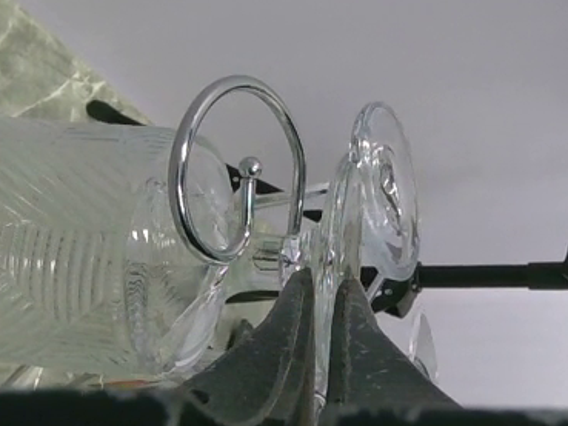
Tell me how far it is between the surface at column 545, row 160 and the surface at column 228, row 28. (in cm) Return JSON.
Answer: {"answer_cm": 38.8}
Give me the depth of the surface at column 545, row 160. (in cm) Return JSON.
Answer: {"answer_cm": 66.7}
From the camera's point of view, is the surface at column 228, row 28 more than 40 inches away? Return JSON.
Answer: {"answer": false}
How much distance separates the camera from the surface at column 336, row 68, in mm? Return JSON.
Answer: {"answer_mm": 566}
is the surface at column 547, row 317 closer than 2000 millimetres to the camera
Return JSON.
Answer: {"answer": true}
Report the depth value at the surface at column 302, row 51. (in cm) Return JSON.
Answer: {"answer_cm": 54.8}
